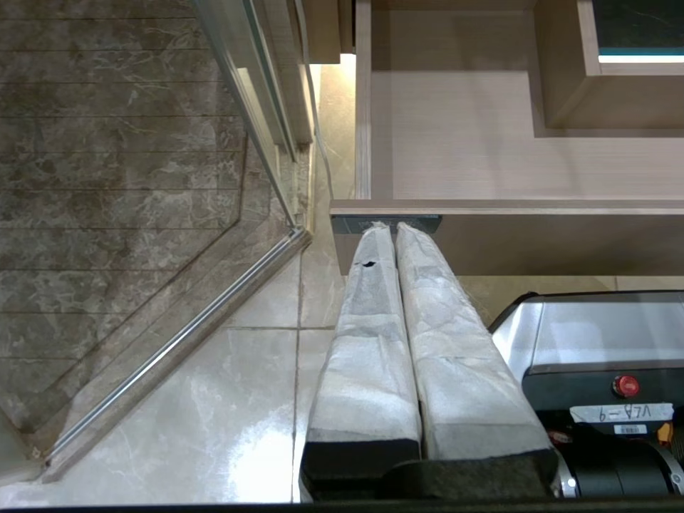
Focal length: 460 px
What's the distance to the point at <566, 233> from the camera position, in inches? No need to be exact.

16 in.

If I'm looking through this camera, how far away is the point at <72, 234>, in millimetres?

753 mm.

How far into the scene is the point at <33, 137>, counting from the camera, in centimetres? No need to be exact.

80 cm.

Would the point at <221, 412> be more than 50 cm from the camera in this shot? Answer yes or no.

Yes.

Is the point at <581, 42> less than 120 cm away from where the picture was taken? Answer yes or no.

Yes.

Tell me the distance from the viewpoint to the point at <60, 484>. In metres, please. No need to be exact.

0.67 m.

